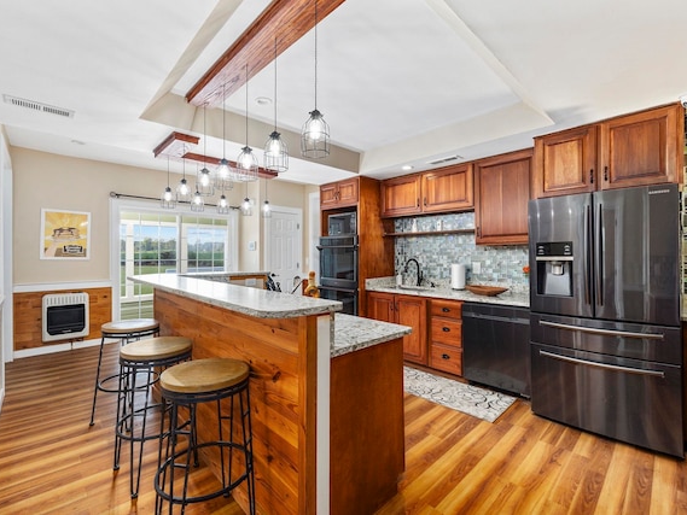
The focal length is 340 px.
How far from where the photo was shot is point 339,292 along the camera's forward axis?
4.62 meters

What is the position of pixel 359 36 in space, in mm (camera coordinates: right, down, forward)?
(92, -1345, 2055)

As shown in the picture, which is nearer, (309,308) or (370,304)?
(309,308)

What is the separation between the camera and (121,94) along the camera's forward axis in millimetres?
2228

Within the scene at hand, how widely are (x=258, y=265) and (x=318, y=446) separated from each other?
465 centimetres

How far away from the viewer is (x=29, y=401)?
9.31 ft

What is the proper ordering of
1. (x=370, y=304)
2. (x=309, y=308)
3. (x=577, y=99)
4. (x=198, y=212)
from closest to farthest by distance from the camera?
(x=309, y=308), (x=577, y=99), (x=370, y=304), (x=198, y=212)

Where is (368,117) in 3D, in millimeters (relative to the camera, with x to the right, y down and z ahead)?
(236, -1335, 3222)

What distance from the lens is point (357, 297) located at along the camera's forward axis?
4340mm

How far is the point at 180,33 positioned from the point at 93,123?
161cm

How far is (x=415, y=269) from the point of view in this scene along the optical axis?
14.9 feet

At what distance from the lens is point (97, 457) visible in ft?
6.91

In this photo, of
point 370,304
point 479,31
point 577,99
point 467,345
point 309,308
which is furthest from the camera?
point 370,304

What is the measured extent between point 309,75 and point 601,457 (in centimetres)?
327

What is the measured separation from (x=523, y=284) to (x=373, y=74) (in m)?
2.59

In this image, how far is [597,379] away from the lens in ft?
8.18

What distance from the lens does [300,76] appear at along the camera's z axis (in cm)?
247

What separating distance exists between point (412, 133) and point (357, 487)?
3236mm

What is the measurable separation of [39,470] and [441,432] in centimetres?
261

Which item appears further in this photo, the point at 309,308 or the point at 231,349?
the point at 231,349

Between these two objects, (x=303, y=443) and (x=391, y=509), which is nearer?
(x=303, y=443)

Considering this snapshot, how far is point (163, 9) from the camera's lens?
1.48 meters

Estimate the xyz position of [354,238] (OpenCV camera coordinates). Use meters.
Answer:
(0.13, -0.25, 4.38)
